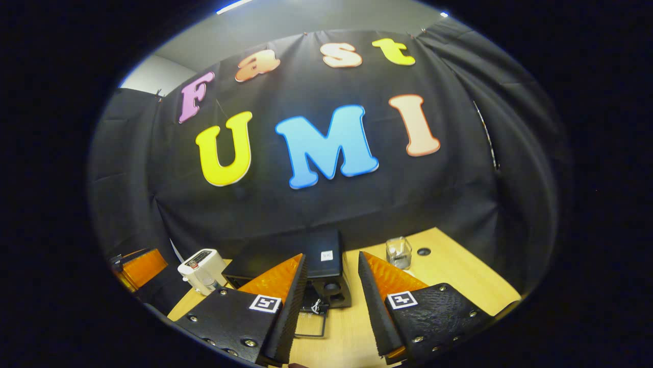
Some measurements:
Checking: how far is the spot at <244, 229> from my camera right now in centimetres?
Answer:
58
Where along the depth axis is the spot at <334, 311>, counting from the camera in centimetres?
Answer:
34
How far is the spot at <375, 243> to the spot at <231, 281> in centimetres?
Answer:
55
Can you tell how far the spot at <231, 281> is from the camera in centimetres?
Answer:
31
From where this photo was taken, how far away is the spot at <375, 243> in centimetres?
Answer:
62
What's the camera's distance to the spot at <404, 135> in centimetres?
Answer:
52
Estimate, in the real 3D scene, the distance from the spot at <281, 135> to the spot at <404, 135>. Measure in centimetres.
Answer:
44
